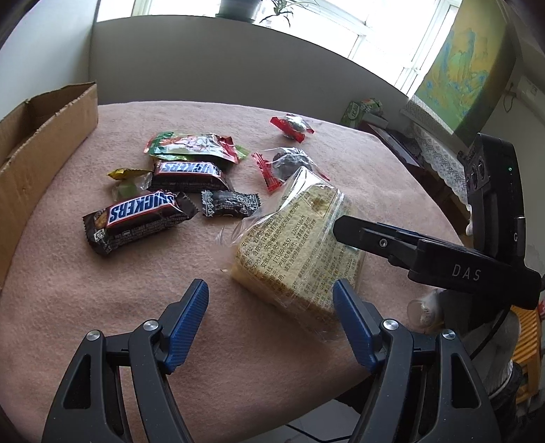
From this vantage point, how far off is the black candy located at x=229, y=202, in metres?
0.169 metres
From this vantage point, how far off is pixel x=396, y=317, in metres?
0.155 metres
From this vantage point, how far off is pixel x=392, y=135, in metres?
0.925 metres
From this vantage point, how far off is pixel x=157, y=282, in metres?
0.117 metres
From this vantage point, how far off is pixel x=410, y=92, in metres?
1.524 metres
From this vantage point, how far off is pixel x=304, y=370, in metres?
0.108 metres
